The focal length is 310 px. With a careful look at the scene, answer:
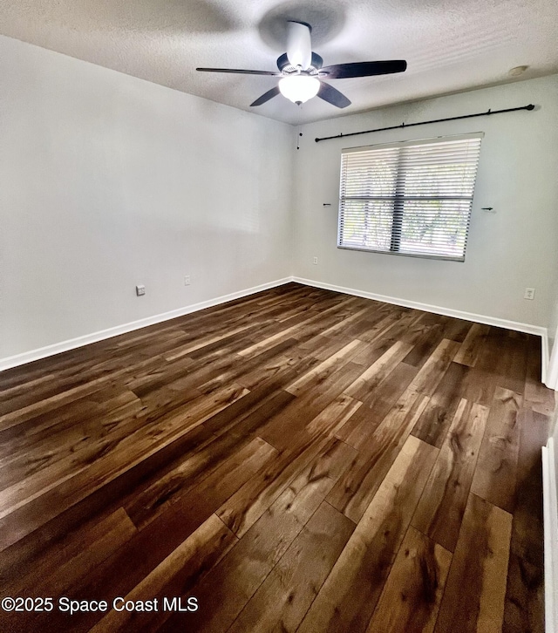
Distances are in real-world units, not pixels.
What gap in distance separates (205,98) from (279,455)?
368cm

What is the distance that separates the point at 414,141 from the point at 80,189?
3529 millimetres

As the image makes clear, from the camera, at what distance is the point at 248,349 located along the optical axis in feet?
9.36

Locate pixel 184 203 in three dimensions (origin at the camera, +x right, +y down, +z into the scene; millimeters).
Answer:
(-1065, -1271, 3475)

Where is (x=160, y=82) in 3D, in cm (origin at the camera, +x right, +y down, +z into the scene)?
(-113, -224, 295)

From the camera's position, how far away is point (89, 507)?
4.47ft

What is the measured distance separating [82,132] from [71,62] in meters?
0.50

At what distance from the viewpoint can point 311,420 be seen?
6.27 feet

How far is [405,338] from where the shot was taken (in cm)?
307

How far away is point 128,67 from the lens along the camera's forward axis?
104 inches

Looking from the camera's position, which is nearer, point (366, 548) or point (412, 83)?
point (366, 548)

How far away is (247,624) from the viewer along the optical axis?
0.98m

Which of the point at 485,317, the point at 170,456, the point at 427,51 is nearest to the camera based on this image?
the point at 170,456

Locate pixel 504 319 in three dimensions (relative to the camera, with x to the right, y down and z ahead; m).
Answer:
(2.46, 0.03, 3.36)

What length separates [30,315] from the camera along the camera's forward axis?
2.61m

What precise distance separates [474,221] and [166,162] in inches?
132

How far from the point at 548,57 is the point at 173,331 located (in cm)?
397

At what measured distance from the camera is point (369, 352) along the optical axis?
278cm

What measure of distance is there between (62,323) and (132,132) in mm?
1904

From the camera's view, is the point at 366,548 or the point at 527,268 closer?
the point at 366,548

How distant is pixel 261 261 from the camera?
4617 millimetres

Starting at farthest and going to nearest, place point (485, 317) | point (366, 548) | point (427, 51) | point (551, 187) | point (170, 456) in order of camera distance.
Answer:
point (485, 317)
point (551, 187)
point (427, 51)
point (170, 456)
point (366, 548)

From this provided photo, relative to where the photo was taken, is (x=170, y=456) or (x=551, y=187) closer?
(x=170, y=456)
